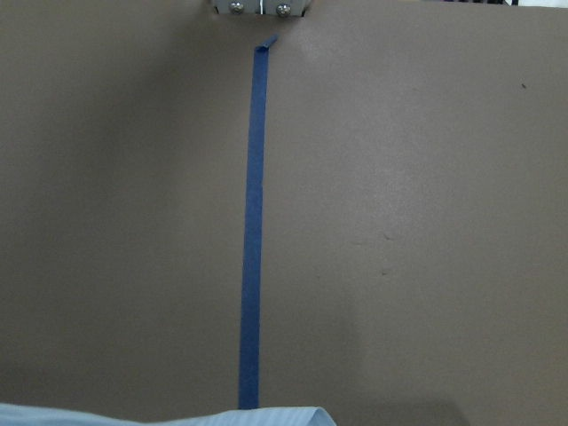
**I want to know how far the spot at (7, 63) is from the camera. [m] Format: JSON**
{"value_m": 0.275}

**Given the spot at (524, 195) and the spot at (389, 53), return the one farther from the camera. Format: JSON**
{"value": "spot at (389, 53)"}

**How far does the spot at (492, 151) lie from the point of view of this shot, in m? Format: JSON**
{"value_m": 0.269}

